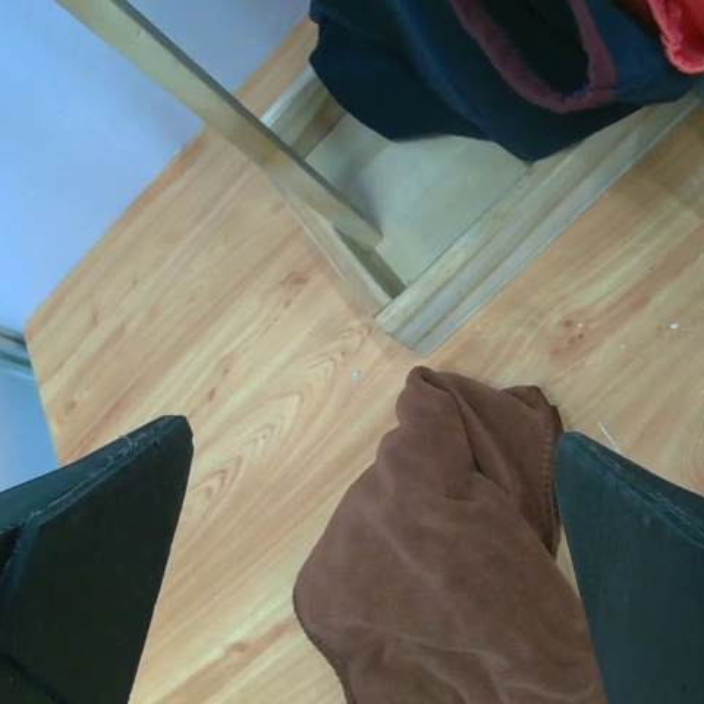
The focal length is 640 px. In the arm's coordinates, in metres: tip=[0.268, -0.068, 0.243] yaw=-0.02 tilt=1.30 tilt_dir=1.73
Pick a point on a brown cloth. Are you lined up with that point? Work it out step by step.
Brown cloth: pixel (437, 605)
Going straight down, the gripper lands at: (605, 537)
Gap right in the picture ≈ -0.073 m
Gap up in the picture ≈ -0.035 m
Picture right, in the arm's axes = (cos(yaw), sin(yaw)) = (cos(-0.02), sin(-0.02)) = (1.000, -0.020)
Picture up, in the arm's axes = (-sin(yaw), cos(yaw)) = (0.020, 1.000)
Move = gap right × picture right + gap up × picture up = -0.073 × (1.000, -0.020) + (-0.035) × (0.020, 1.000) = (-0.074, -0.034) m
New position = tip + move = (0.268, -0.068) + (-0.074, -0.034) = (0.194, -0.102) m
Distance to move = √((-0.074)² + (-0.034)²) = 0.081 m
Lined up (within 0.02 m)? 0.081 ≥ 0.02, so no
